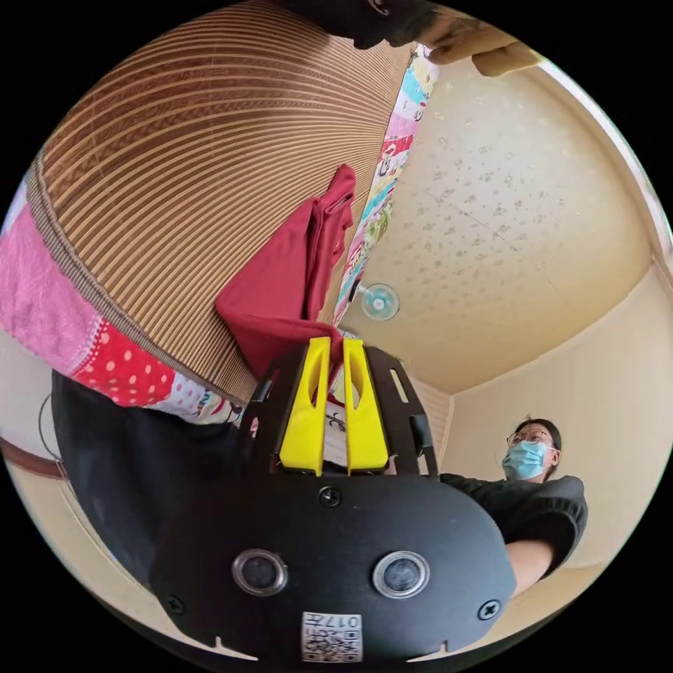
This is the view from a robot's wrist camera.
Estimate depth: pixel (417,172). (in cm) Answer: 105.6 centimetres.
